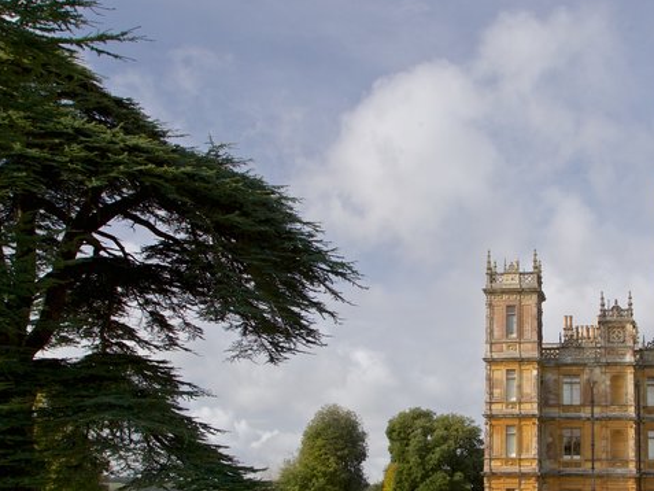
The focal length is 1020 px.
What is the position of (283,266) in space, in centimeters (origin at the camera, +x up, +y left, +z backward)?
(-52, 102, -2500)

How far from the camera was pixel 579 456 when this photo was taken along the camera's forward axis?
4365 centimetres

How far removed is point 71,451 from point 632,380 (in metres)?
28.8

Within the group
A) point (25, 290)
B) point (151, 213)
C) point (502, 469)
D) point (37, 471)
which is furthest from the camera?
point (502, 469)

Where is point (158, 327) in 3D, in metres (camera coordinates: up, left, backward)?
(-2.18, 4.41, -27.99)

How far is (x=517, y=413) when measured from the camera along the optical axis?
42932 millimetres

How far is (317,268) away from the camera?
83.2 ft

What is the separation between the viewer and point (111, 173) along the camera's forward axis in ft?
77.0

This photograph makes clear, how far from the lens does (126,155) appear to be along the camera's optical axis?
77.1 ft

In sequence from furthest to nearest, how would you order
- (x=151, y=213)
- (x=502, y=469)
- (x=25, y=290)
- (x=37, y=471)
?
(x=502, y=469), (x=151, y=213), (x=37, y=471), (x=25, y=290)

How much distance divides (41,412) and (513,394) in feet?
82.5

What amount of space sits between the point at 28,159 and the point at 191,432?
709 cm

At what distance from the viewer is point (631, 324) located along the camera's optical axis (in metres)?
44.5

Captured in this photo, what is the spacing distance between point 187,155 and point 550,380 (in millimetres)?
25478

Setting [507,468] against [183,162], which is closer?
[183,162]

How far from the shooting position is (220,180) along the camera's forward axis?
78.3 ft

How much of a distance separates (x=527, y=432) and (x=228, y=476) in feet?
78.6

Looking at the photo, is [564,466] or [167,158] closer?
[167,158]

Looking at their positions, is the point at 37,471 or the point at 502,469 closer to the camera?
the point at 37,471

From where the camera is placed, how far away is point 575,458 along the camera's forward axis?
4364 centimetres

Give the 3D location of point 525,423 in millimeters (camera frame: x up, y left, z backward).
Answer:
(-7620, -8494, -43046)

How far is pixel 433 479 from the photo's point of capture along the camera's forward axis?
56.0 m

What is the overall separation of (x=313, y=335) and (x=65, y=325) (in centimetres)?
593
